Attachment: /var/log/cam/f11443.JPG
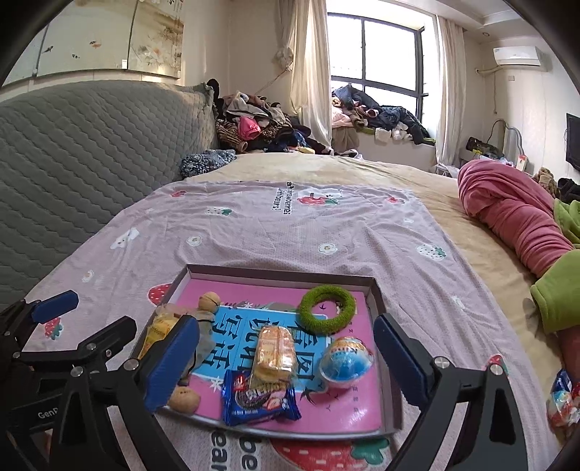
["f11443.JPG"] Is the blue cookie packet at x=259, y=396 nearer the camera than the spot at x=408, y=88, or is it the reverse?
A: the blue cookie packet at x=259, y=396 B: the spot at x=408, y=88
A
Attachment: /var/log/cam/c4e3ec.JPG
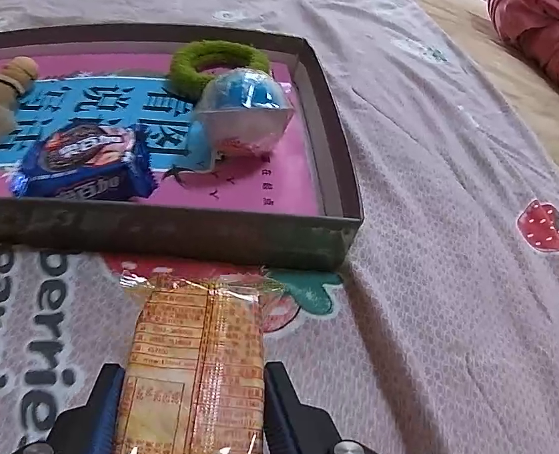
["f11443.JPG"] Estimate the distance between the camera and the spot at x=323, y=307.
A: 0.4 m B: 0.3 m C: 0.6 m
B
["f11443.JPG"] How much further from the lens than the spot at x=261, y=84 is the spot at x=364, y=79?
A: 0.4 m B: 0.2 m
A
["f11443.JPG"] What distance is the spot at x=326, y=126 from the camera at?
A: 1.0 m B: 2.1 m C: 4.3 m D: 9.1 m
B
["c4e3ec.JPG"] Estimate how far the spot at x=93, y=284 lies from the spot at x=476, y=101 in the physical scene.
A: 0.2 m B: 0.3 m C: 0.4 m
C
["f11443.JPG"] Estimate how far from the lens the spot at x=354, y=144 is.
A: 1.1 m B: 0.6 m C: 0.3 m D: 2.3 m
D
